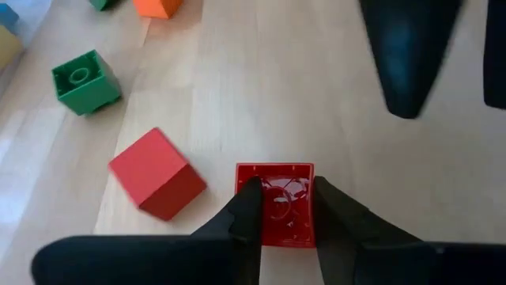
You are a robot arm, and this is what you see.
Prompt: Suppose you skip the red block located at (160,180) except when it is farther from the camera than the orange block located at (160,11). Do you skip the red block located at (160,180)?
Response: Yes

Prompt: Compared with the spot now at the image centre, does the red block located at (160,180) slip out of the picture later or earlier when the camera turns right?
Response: Earlier

